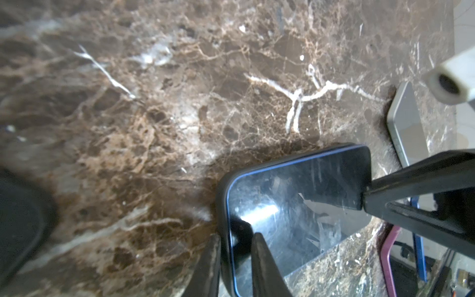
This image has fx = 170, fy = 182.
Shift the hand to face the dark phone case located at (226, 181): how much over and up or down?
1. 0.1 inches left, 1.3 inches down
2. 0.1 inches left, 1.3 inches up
2. 0.1 inches left, 1.3 inches up
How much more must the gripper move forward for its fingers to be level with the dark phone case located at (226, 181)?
0.5 inches
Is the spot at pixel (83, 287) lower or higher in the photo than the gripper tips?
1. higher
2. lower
2. lower
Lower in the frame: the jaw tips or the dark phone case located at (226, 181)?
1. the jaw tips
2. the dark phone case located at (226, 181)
1. the jaw tips
